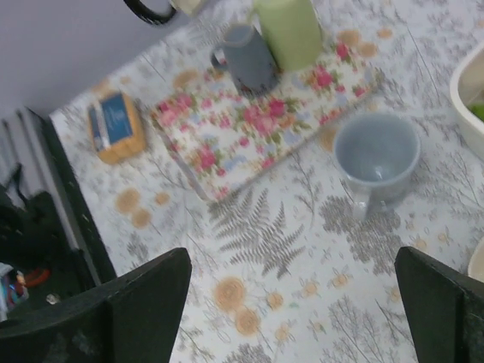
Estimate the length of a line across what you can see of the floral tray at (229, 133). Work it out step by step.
Real size ≈ 29.8 cm
Edges: (177, 160), (345, 45)
Apparent size = √((345 - 177)² + (160 - 45)²) = 204 px
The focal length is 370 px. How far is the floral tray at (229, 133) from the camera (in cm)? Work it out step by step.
Distance from the camera = focal length × real size / apparent size = 370 × 29.8 / 204 = 54.0 cm
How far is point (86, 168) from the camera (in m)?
0.570
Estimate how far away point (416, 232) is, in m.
0.420
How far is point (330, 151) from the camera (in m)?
0.487
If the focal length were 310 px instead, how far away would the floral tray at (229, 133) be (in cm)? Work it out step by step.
Distance from the camera = focal length × real size / apparent size = 310 × 29.8 / 204 = 45.3 cm
